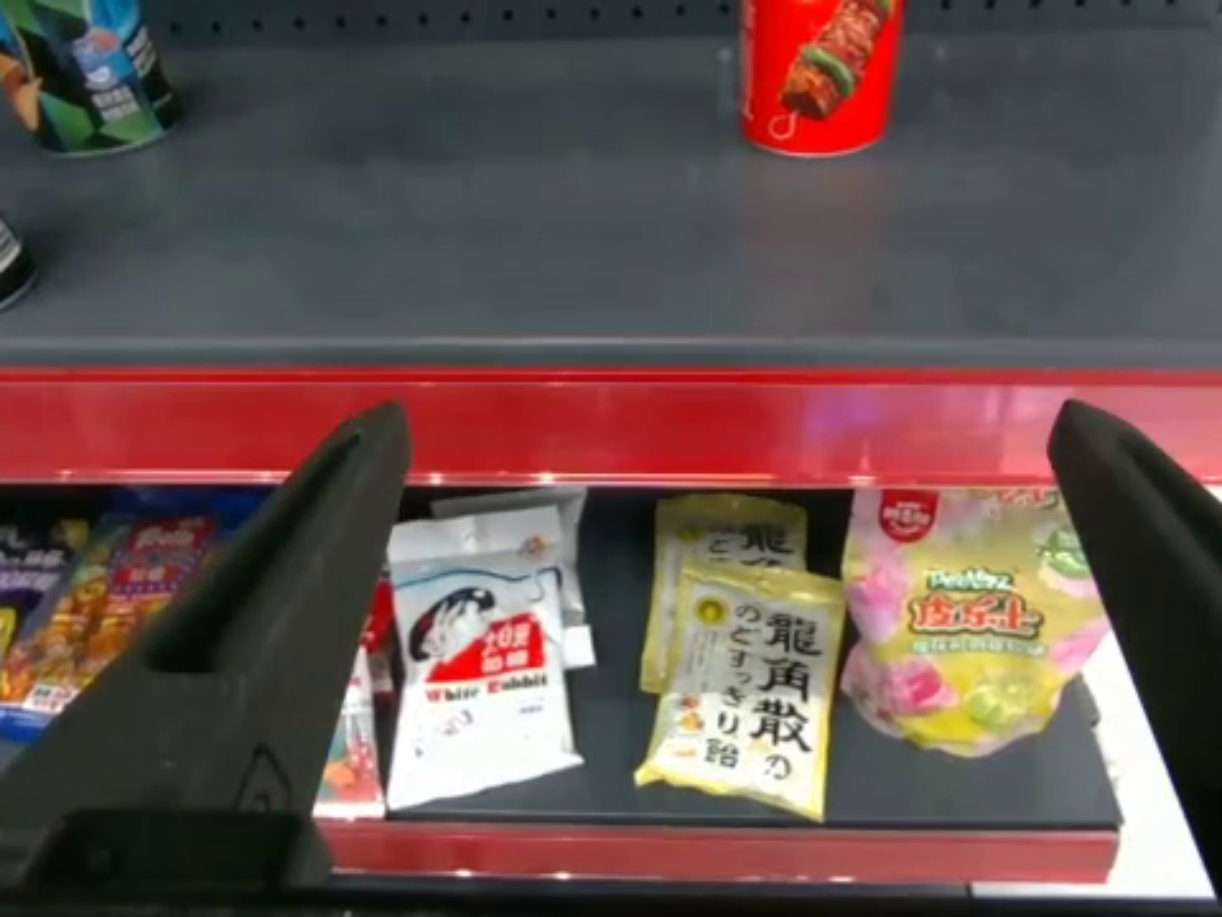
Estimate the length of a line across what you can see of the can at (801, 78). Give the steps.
Physical size ≈ 6.3 cm
Edge pixels: (744, 78), (892, 78)
Size in the image = 892 - 744 = 148 px
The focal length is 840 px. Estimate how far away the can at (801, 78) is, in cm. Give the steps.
Depth = focal length × physical size / size in the image = 840 × 6.3 / 148 = 35.8 cm
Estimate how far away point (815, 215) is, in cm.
33.6
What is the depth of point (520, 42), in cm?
49.1
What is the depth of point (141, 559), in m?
0.713
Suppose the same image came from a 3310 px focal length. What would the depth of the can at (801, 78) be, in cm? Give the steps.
Depth = focal length × physical size / size in the image = 3310 × 6.3 / 148 = 140.9 cm
